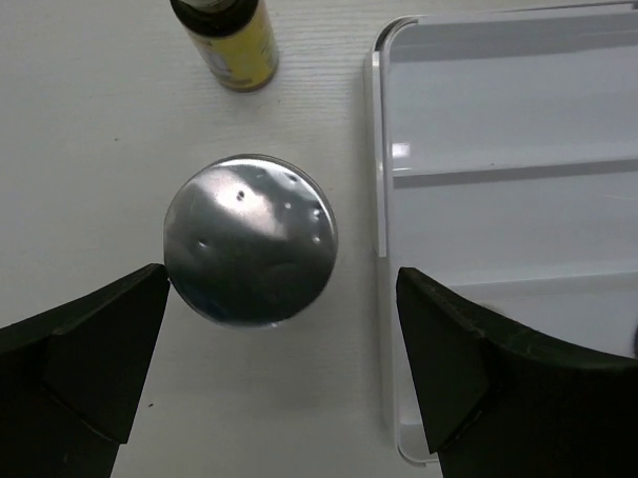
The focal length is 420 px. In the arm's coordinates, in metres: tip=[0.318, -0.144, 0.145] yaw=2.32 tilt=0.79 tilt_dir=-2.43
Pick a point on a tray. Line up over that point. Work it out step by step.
Tray: at (504, 114)
Going straight down, the gripper lands at: (279, 275)
Offset right in the image ≈ 0.146 m
Offset up in the image ≈ 0.079 m
Image right, in the arm's axes = (cos(yaw), sin(yaw)) = (cos(2.32), sin(2.32)) = (-0.681, 0.732)
Image up, in the arm's axes = (-sin(yaw), cos(yaw)) = (-0.732, -0.681)
Move = offset right × image right + offset up × image up = 0.146 × (-0.681, 0.732) + 0.079 × (-0.732, -0.681) = (-0.157, 0.053) m
New position = tip + move = (0.318, -0.144) + (-0.157, 0.053) = (0.161, -0.091) m
Length of the move = √((-0.157)² + 0.053²) = 0.166 m
Already lined up (within 0.02 m)? 0.166 ≥ 0.02, so no
